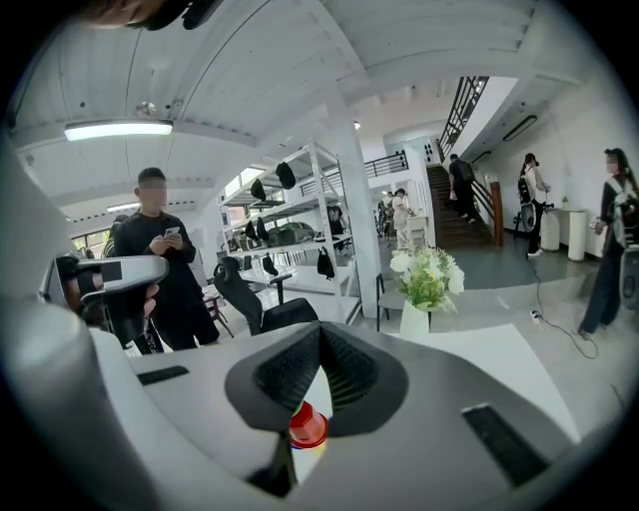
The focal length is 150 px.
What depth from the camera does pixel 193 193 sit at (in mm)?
3371

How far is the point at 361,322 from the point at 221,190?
13.580 ft

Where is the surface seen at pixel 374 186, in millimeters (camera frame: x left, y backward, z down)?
(-2264, -6067, -2758)

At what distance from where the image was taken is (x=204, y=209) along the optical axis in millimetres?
4067

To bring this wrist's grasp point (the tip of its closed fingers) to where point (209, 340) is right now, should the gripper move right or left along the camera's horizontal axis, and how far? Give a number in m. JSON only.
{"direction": "left", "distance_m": 0.806}

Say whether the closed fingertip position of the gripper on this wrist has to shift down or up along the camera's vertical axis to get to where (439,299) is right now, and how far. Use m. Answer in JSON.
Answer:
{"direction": "down", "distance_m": 0.049}

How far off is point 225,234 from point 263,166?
5.262m

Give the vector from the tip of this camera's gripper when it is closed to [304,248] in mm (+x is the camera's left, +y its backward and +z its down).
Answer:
(167, -1279, -67)

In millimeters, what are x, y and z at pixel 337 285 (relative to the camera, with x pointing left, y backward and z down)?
(-133, -1290, 320)

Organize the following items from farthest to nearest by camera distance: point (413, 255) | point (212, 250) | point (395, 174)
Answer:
point (395, 174), point (212, 250), point (413, 255)

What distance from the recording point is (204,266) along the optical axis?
3992mm

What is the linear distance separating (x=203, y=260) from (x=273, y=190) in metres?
3.785

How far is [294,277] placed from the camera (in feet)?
5.785

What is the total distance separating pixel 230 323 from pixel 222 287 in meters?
1.546

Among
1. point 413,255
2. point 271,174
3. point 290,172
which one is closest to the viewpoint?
point 413,255

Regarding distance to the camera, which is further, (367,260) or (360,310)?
(360,310)

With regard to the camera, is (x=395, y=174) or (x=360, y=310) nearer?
(x=360, y=310)

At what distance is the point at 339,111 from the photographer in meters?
1.295

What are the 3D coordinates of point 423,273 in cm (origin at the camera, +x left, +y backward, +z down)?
(-19.7, -25.9, 4.8)

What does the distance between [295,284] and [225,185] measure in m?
3.145

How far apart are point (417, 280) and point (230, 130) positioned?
2844 mm

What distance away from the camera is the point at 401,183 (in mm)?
5406

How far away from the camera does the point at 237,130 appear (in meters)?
1.757

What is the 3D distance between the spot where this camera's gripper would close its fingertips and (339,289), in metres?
1.248

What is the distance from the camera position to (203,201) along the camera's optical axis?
12.332 ft

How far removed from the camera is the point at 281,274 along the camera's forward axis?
72.63 inches

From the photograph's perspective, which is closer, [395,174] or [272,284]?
[272,284]
